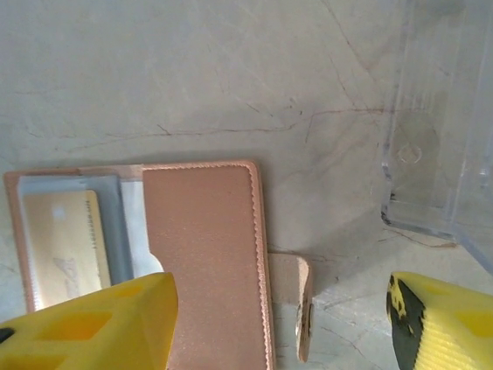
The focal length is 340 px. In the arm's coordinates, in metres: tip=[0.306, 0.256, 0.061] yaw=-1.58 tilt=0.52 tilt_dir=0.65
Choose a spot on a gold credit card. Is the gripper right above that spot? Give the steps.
Gold credit card: pixel (68, 264)
Where the gripper would land: (321, 241)
Gap right in the picture ≈ -0.139 m
Gap up in the picture ≈ -0.024 m
Picture right, in the arm's axes = (cos(yaw), sin(yaw)) = (cos(-1.58), sin(-1.58)) = (-0.009, -1.000)
Picture up, in the arm's axes = (-sin(yaw), cos(yaw)) = (1.000, -0.009)
Move = gap right · picture right + gap up · picture up = -0.139 · (-0.009, -1.000) + (-0.024) · (1.000, -0.009) = (-0.023, 0.139) m
Target = tip + move = (0.306, 0.256) + (-0.023, 0.139) = (0.283, 0.395) m
Distance to move = √((-0.023)² + 0.139²) = 0.141 m
Lined up (within 0.02 m)? 0.141 ≥ 0.02, so no
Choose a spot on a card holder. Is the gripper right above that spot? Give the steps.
Card holder: pixel (195, 216)
Where the gripper would land: (321, 241)
Gap right in the picture ≈ -0.059 m
Gap up in the picture ≈ 0.006 m
Picture right, in the arm's axes = (cos(yaw), sin(yaw)) = (cos(-1.58), sin(-1.58)) = (-0.009, -1.000)
Picture up, in the arm's axes = (-sin(yaw), cos(yaw)) = (1.000, -0.009)
Move = gap right · picture right + gap up · picture up = -0.059 · (-0.009, -1.000) + 0.006 · (1.000, -0.009) = (0.007, 0.059) m
Target = tip + move = (0.306, 0.256) + (0.007, 0.059) = (0.313, 0.315) m
Distance to move = √(0.007² + 0.059²) = 0.059 m
Lined up (within 0.02 m)? 0.059 ≥ 0.02, so no
